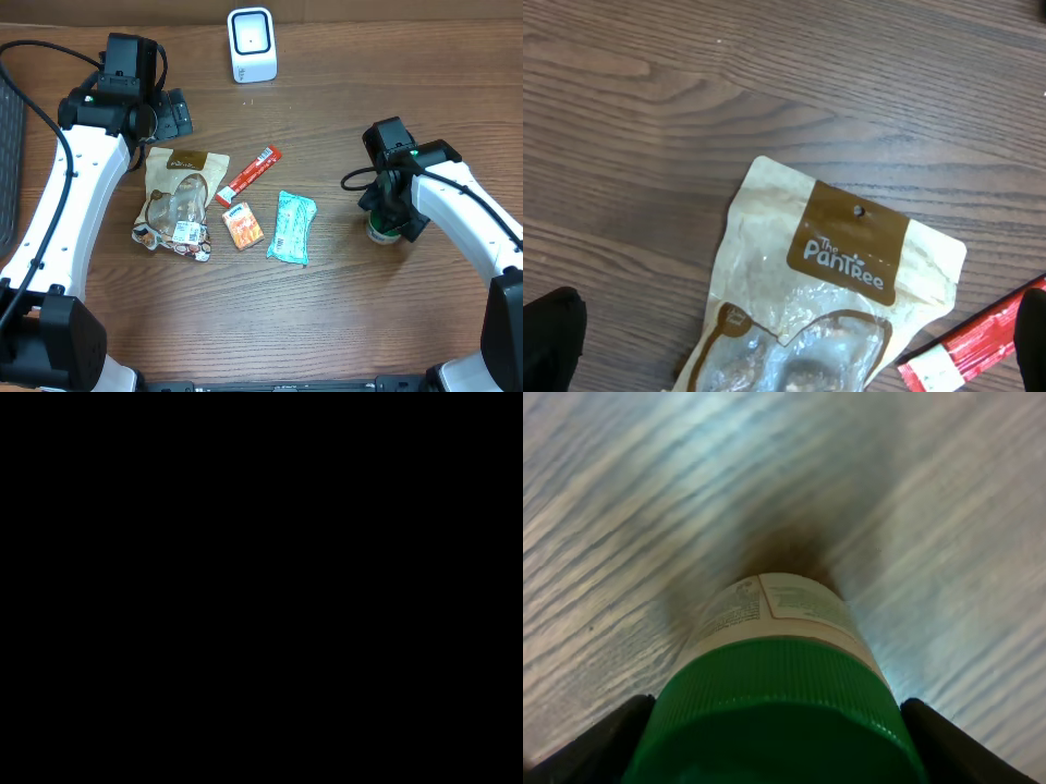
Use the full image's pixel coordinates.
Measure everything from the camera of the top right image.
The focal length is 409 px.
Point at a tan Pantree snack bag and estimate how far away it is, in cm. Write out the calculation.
Location: (824, 273)
Edge pixels: (712, 272), (913, 335)
Size in pixels = sqrt((913 - 712)^2 + (335 - 272)^2) = 211 px
Real size ≈ 13.6 cm
Distance = focal length * real size / size in pixels = 409 * 13.6 / 211 = 26.4 cm
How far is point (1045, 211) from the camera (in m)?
0.284
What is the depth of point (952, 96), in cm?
28.9
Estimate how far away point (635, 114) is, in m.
0.281
